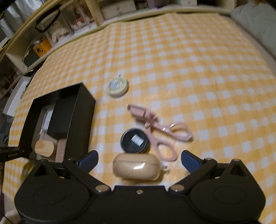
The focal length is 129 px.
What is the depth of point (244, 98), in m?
0.21
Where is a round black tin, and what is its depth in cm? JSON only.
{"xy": [135, 140], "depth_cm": 21.7}
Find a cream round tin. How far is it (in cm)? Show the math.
Position in the image: (117, 85)
Edge pixels: (108, 94), (127, 80)
Apparent size = √((127 − 108)² + (94 − 80)²) = 24 px
Actual size ≈ 5.4 cm
Depth = focal length × actual size ÷ apparent size = 129 × 5.4 ÷ 24 = 29.0 cm
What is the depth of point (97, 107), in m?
0.29
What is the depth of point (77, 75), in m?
0.36
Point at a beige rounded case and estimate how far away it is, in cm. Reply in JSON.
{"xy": [136, 166], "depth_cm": 16.3}
